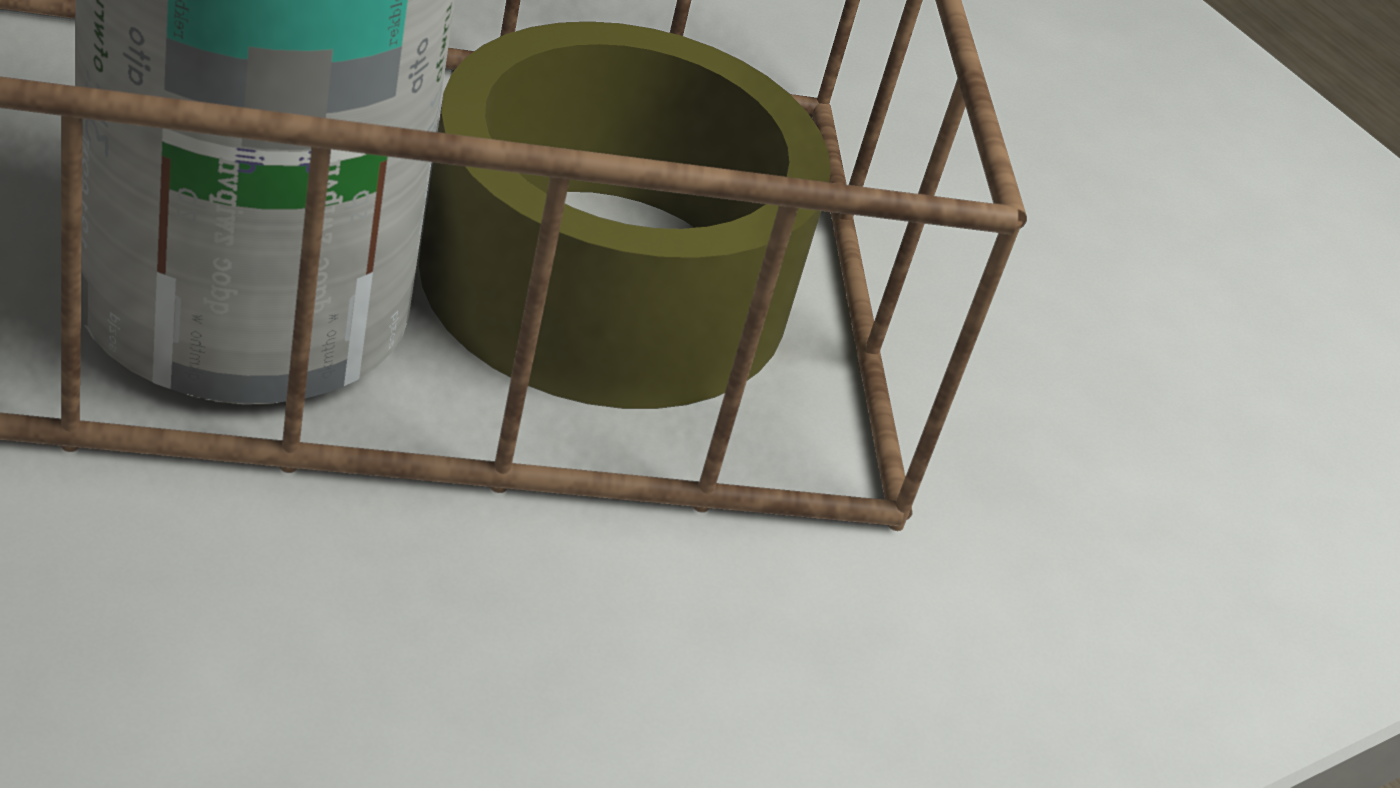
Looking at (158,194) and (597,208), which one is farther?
(597,208)

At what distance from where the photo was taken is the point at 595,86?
1.772 feet

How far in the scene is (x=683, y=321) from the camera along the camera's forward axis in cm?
48.6

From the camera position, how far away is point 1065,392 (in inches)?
21.35

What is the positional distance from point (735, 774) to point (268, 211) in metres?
0.153

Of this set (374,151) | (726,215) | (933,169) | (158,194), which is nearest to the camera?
(374,151)

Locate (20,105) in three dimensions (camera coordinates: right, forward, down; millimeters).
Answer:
(-129, 392, -55)

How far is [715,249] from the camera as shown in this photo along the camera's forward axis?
1.565 feet

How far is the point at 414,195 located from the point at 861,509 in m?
0.127

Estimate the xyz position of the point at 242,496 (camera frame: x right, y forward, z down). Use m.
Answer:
(-0.101, 0.455, 0.023)

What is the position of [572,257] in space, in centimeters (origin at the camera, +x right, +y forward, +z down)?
(-2.9, 47.3, -3.1)

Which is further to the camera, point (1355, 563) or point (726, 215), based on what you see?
point (726, 215)

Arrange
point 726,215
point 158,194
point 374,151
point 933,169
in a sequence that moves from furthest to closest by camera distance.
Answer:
point 726,215
point 933,169
point 158,194
point 374,151

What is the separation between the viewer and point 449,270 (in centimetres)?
50.1

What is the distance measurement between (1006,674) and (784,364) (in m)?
0.107

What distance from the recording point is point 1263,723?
46.8 cm

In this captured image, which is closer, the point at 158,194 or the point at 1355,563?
the point at 158,194

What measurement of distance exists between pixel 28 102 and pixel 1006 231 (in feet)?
0.645

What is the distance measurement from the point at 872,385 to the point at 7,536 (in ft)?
0.689

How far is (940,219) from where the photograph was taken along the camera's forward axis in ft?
1.396

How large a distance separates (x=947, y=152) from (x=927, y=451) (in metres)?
0.072

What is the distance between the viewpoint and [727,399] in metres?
0.458

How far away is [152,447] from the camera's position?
45.4 centimetres
